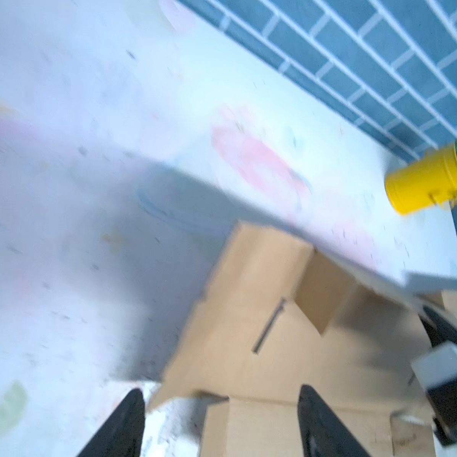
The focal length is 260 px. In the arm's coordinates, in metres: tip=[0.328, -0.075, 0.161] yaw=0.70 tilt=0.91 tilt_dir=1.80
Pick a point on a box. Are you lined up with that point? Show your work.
Box: pixel (293, 321)
Spot straight below the gripper: (124, 365)
Offset right in the picture ≈ 0.126 m
Offset up in the picture ≈ 0.033 m
Picture right, in the arm's axes = (cos(yaw), sin(yaw)) = (cos(0.70), sin(0.70)) = (0.765, 0.644)
Picture up, in the arm's axes = (-sin(yaw), cos(yaw)) = (-0.644, 0.765)
Move = offset right × picture right + offset up × picture up = 0.126 × (0.765, 0.644) + 0.033 × (-0.644, 0.765) = (0.075, 0.106) m
Goal = tip + move = (0.328, -0.075) + (0.075, 0.106) = (0.403, 0.031) m
Length of the move = √(0.075² + 0.106²) = 0.130 m
Lined up (within 0.02 m)? 0.130 ≥ 0.02, so no
